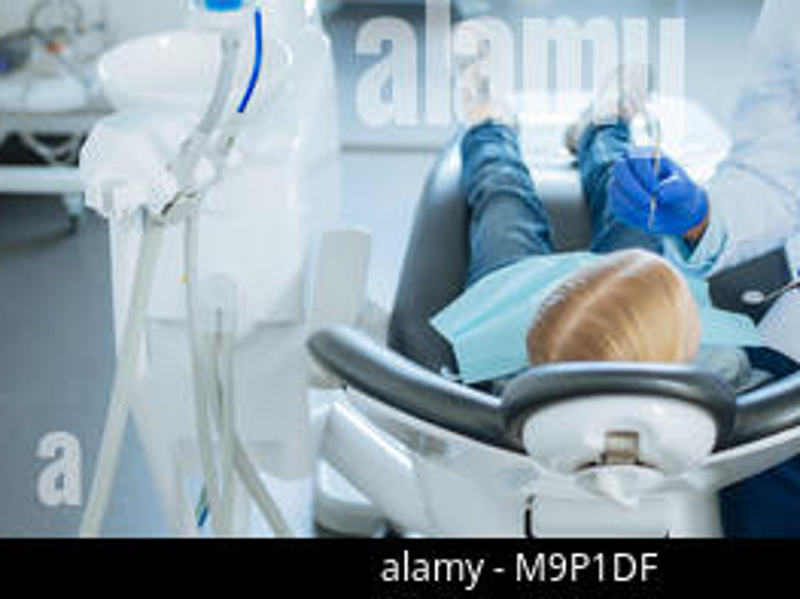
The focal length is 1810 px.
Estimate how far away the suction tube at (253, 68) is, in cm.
165.4
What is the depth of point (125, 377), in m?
1.51
